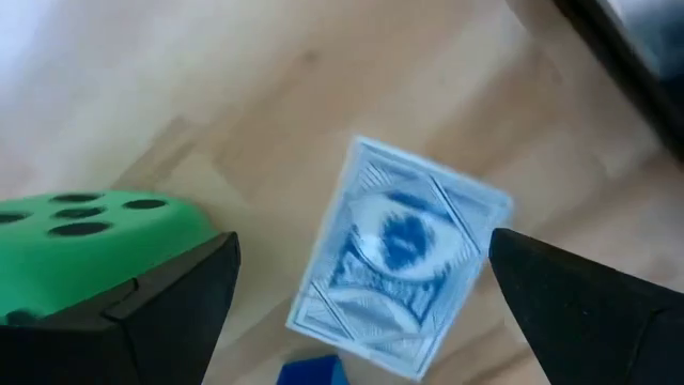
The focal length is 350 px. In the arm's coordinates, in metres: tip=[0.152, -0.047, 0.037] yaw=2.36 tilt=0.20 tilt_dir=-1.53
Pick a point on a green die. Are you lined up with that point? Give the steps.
Green die: at (91, 240)
Going straight down, the gripper lands at: (379, 218)
Error right in the image ≈ -0.086 m
Error up in the image ≈ 0.004 m
Image right, in the arm's axes = (cos(yaw), sin(yaw)) = (cos(2.36), sin(2.36)) = (-0.710, 0.704)
Image up, in the arm's axes = (-sin(yaw), cos(yaw)) = (-0.704, -0.710)
Move = error right * image right + error up * image up = -0.086 * (-0.710, 0.704) + 0.004 * (-0.704, -0.710) = (0.058, -0.063) m
Target = tip + move = (0.152, -0.047) + (0.058, -0.063) = (0.210, -0.110) m
Length of the move = sqrt(0.058^2 + (-0.063)^2) = 0.086 m
Lined up (within 0.02 m)? 0.086 >= 0.02, so no
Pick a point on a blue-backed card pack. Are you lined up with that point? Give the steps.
Blue-backed card pack: at (398, 255)
Going straight down, the gripper lands at: (379, 218)
Error right in the image ≈ 0.008 m
Error up in the image ≈ -0.015 m
Image right, in the arm's axes = (cos(yaw), sin(yaw)) = (cos(2.36), sin(2.36)) = (-0.710, 0.704)
Image up, in the arm's axes = (-sin(yaw), cos(yaw)) = (-0.704, -0.710)
Move = error right * image right + error up * image up = 0.008 * (-0.710, 0.704) + (-0.015) * (-0.704, -0.710) = (0.005, 0.016) m
Target = tip + move = (0.152, -0.047) + (0.005, 0.016) = (0.157, -0.031) m
Length of the move = sqrt(0.005^2 + 0.016^2) = 0.017 m
Lined up (within 0.02 m)? 0.017 < 0.02, so yes
